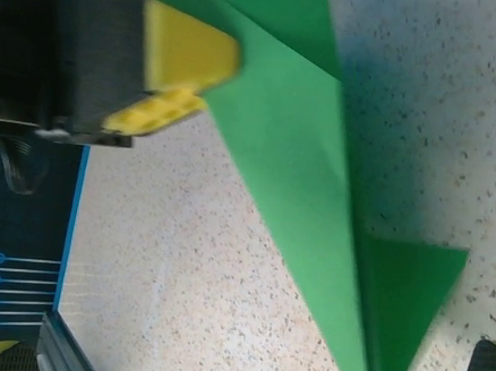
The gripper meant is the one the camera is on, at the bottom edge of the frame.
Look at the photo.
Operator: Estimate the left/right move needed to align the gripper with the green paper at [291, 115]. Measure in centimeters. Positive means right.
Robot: 1.6
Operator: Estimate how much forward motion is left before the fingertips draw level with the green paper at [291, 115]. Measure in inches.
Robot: 4.1
